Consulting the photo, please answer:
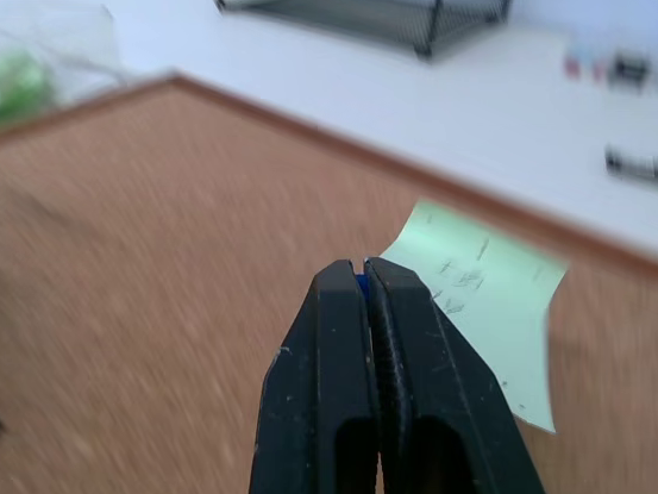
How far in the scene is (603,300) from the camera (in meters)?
0.190

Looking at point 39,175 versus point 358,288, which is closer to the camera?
point 358,288

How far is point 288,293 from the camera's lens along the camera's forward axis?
0.192m

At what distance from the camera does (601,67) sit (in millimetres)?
408

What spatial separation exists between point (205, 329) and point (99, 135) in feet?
0.594

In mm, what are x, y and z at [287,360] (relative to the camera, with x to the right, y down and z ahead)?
(-6, 16, 68)

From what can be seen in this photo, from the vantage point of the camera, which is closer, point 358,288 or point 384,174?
point 358,288

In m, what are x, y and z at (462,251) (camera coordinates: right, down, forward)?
(0.058, 0.002, 0.207)

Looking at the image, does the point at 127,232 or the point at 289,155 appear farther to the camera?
the point at 289,155

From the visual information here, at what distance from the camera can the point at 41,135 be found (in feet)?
0.935

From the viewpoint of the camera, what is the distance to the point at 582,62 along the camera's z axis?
0.418 meters

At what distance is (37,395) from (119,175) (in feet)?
0.444

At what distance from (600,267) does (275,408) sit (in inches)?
7.46

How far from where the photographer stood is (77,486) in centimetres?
13.3

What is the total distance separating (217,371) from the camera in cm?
16.3

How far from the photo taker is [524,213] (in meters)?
0.232

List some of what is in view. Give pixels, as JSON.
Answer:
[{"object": "pushpin", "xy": [362, 285]}]

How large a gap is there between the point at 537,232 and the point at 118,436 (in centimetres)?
19.1
